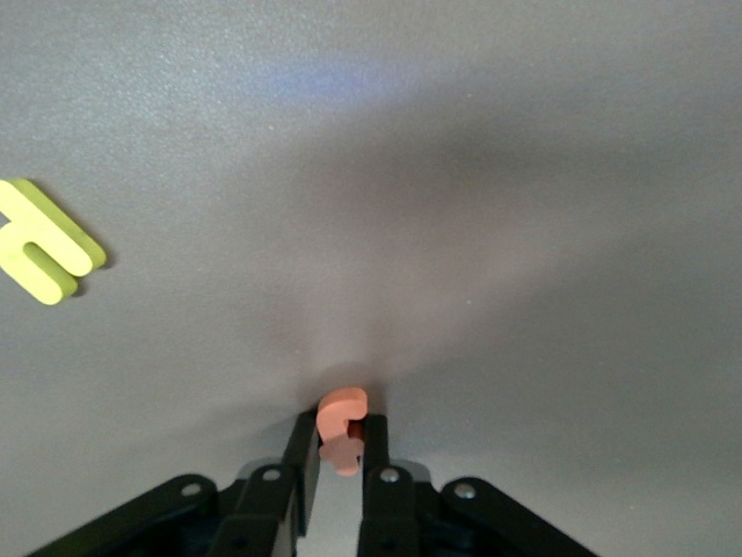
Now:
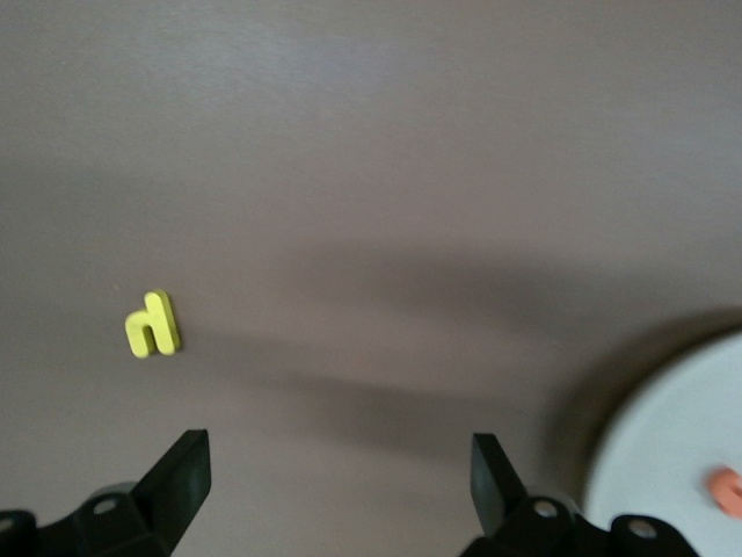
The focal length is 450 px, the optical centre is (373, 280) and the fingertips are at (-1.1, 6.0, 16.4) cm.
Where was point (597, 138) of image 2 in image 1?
out of view
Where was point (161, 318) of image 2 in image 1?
[45, 225]
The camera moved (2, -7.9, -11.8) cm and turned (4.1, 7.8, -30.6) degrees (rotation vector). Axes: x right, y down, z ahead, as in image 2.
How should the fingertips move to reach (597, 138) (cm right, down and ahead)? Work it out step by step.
Match in image 1: out of view, so can't triangulate
Estimated depth ≈ 21.0 cm
Right of the camera ≈ 10.6 cm
Down from the camera ≈ -6.7 cm
From the fingertips = (right, down, depth) - fingertips = (10.6, -6.7, 21.0) - (-1.1, 6.0, 16.4) = (11.7, -12.7, 4.6) cm
Would the fingertips close on that exact spot? no
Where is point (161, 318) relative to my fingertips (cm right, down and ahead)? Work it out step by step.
Match in image 1: (45, 225)
Lens distortion: small
Without the rotation = (45, 225) rotated by (-4.1, -7.8, 30.6) degrees = (27, 62)
Disparity in y = 62 - 318 = -256 px
Pixels from centre = 62 - 280 = -218 px
Depth = (focal length · move down - pixels from centre · move ahead) / disparity = (450 · (-7.9) - (-218) · (-11.8)) / (-256) = (-3555 - 2572.4) / (-256) = -6127.4 / (-256) = 23.9 cm
Right of the camera = (x - centre x) · depth / focal length = (161 - 373) · 23.9 / 450 = -11.3 cm
Down from the camera = (y - centre y) · depth / focal length = (318 - 280) · 23.9 / 450 = 2.0 cm
From the fingertips = (right, down, depth) - fingertips = (-11.3, 2.0, 23.9) - (-1.1, 6.0, 16.4) = (-10.2, -4.0, 7.5) cm
Would the fingertips close on that exact spot? no
